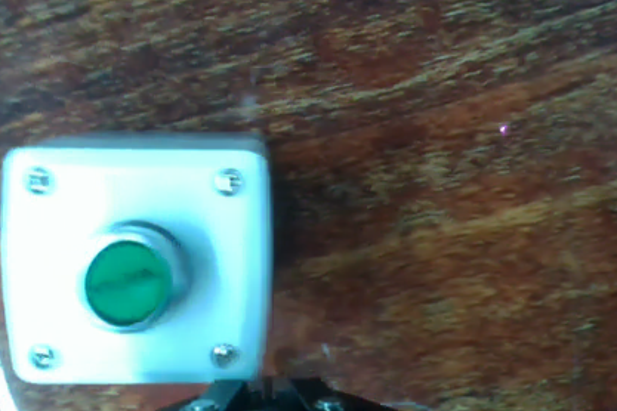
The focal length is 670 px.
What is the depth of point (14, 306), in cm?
19.1
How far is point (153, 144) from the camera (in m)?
0.20
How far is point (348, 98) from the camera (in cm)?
25.4
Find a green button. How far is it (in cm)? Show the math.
Location: (127, 286)
Endpoints: (97, 314), (157, 253)
Apparent size = sqrt((157 - 97)^2 + (314 - 253)^2) = 86 px
Real size ≈ 2.3 cm
Distance from the camera = focal length * real size / apparent size = 670 * 2.3 / 86 = 17.9 cm
